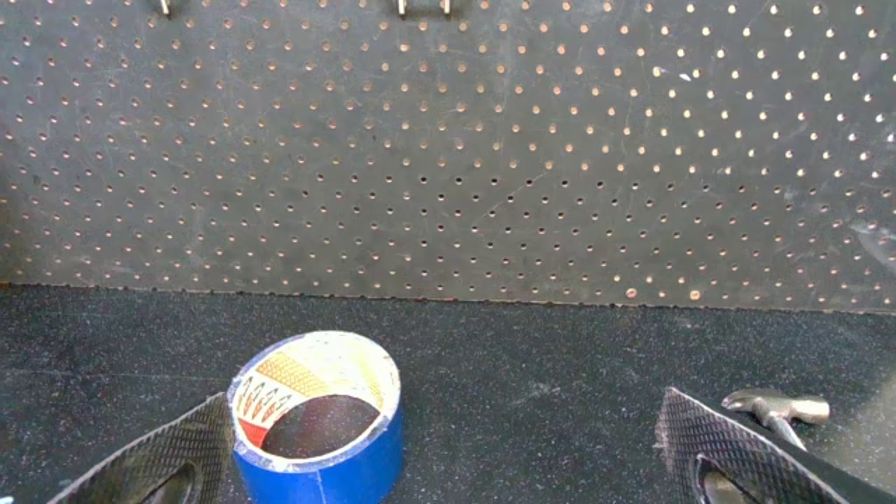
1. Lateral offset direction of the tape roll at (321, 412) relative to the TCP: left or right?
left
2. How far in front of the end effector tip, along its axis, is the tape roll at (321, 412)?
about 129 mm
